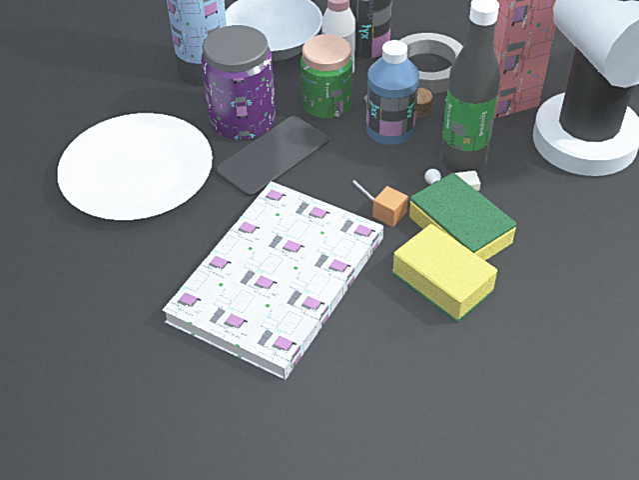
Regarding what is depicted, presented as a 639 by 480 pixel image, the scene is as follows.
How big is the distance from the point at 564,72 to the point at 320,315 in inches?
22.15

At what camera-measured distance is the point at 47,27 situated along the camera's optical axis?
54.08 inches

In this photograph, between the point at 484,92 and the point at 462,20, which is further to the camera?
the point at 462,20

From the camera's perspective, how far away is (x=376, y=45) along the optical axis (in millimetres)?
1289

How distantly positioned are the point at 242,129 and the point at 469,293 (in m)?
0.390

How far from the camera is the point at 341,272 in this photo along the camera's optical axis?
1.013m

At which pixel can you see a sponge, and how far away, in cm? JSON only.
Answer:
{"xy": [463, 216], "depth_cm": 105.1}

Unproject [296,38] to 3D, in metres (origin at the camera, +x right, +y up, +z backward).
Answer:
(-0.035, 0.299, -1.337)

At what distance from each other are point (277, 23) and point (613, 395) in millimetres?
745

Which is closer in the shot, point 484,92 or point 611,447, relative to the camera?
point 611,447

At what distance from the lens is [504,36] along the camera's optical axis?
1.115m

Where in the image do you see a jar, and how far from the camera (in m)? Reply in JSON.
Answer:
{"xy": [326, 76], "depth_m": 1.162}

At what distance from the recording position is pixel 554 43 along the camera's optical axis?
1.327 m

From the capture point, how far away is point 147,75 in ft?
4.238

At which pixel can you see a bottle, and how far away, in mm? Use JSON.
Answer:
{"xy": [391, 96], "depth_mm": 1126}

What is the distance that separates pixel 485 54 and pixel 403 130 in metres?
0.181

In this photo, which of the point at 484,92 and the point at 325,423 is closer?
the point at 325,423

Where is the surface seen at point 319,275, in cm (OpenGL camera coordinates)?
(-0.1, -4.0, -101.1)

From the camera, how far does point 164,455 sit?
0.890 meters

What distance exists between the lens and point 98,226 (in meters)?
1.097
